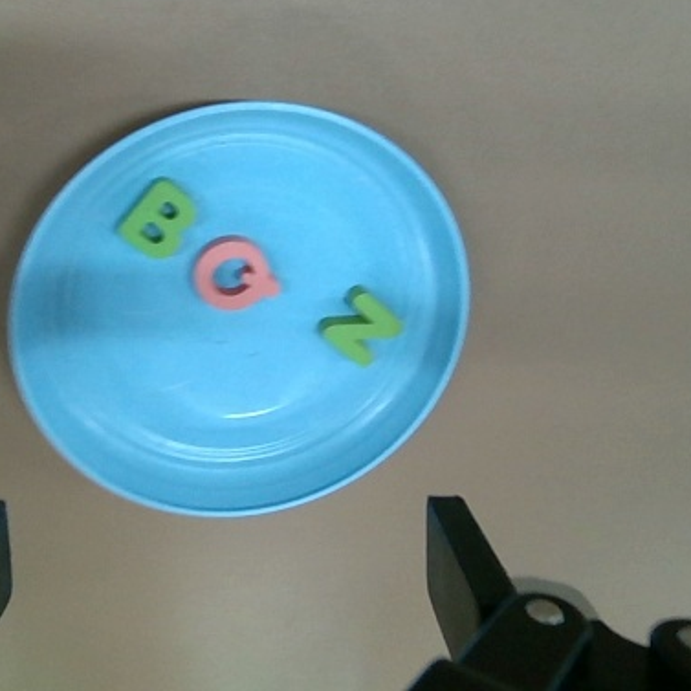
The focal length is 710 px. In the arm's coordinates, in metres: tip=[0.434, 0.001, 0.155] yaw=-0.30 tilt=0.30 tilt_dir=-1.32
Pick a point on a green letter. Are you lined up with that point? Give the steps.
Green letter: at (160, 215)
Where the gripper would land: (176, 262)
Offset right in the image ≈ -0.005 m
Offset up in the image ≈ 0.024 m
Image right, in the arm's axes = (cos(yaw), sin(yaw)) = (cos(-0.30), sin(-0.30)) = (0.955, -0.296)
Image up, in the arm's axes = (-sin(yaw), cos(yaw)) = (0.296, 0.955)
Move = offset right · image right + offset up · image up = -0.005 · (0.955, -0.296) + 0.024 · (0.296, 0.955) = (0.002, 0.024) m
Goal = tip + move = (0.434, 0.001) + (0.002, 0.024) = (0.436, 0.025) m
Length of the move = √(0.002² + 0.024²) = 0.024 m
Lined up (within 0.02 m)? 0.024 ≥ 0.02, so no
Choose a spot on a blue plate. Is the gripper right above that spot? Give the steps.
Blue plate: at (193, 405)
Where the gripper would land: (176, 262)
Offset right in the image ≈ 0.004 m
Offset up in the image ≈ -0.073 m
Image right, in the arm's axes = (cos(yaw), sin(yaw)) = (cos(-0.30), sin(-0.30)) = (0.955, -0.296)
Image up, in the arm's axes = (-sin(yaw), cos(yaw)) = (0.296, 0.955)
Move = offset right · image right + offset up · image up = 0.004 · (0.955, -0.296) + (-0.073) · (0.296, 0.955) = (-0.018, -0.071) m
Goal = tip + move = (0.434, 0.001) + (-0.018, -0.071) = (0.416, -0.070) m
Length of the move = √((-0.018)² + (-0.071)²) = 0.073 m
Lined up (within 0.02 m)? 0.073 ≥ 0.02, so no
